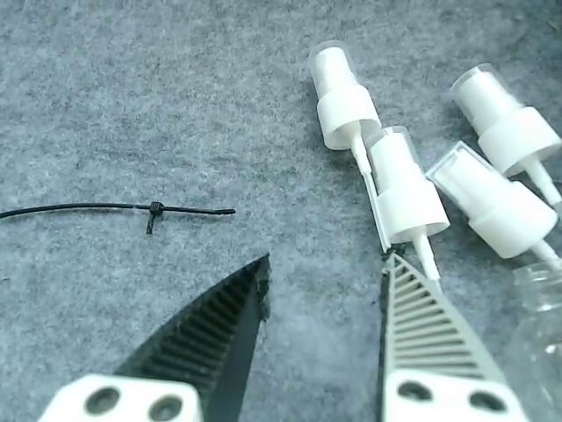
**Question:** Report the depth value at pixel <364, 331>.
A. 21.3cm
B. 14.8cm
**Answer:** B

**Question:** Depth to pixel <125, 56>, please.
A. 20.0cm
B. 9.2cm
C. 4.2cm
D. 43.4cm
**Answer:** A

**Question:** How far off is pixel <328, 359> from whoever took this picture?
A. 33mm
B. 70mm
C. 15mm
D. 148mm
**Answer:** D

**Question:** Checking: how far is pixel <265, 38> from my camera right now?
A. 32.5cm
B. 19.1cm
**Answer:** B

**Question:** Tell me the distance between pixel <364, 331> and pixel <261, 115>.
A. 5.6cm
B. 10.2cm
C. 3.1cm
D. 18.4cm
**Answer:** B

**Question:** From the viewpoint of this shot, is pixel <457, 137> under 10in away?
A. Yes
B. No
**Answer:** A

